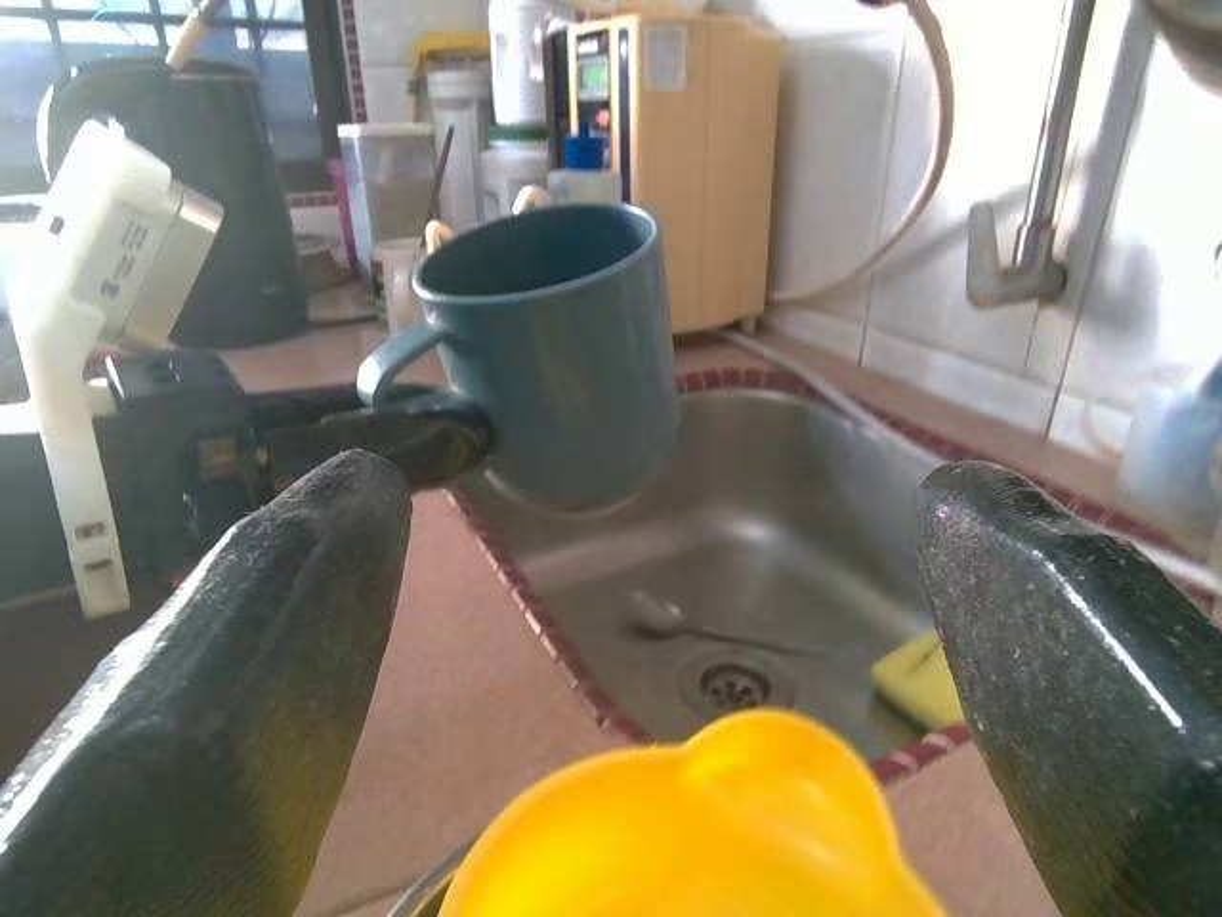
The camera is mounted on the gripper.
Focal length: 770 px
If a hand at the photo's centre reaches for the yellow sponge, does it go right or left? right
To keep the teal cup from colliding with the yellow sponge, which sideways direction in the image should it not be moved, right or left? right
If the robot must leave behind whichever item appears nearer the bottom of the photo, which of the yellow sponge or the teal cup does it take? the teal cup
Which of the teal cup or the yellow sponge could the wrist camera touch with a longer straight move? the yellow sponge
